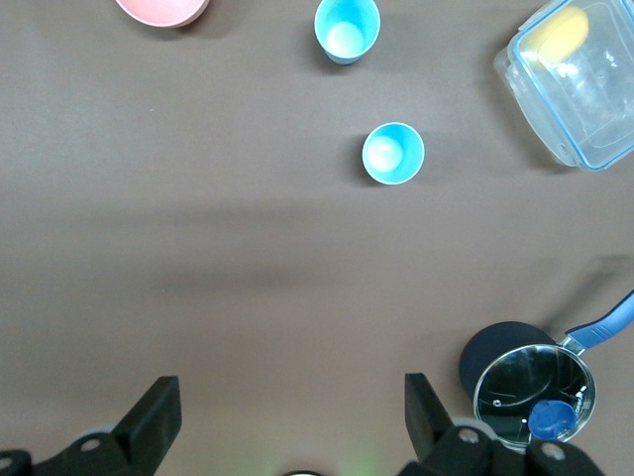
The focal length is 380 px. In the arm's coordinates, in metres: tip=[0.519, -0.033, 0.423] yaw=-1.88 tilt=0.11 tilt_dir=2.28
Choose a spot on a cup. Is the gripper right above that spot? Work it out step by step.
Cup: pixel (392, 154)
Spot straight below the gripper: (325, 221)
Offset right in the picture ≈ 0.098 m
Offset up in the picture ≈ 0.097 m
Picture right, in the arm's axes = (cos(yaw), sin(yaw)) = (cos(-1.88), sin(-1.88)) = (-0.304, -0.953)
Picture up, in the arm's axes = (-sin(yaw), cos(yaw)) = (0.953, -0.304)
Move = offset right × picture right + offset up × picture up = 0.098 × (-0.304, -0.953) + 0.097 × (0.953, -0.304) = (0.063, -0.123) m
New position = tip + move = (0.519, -0.033) + (0.063, -0.123) = (0.582, -0.156) m
Distance to move = √(0.063² + (-0.123)²) = 0.138 m
Lined up (within 0.02 m)? 0.138 ≥ 0.02, so no
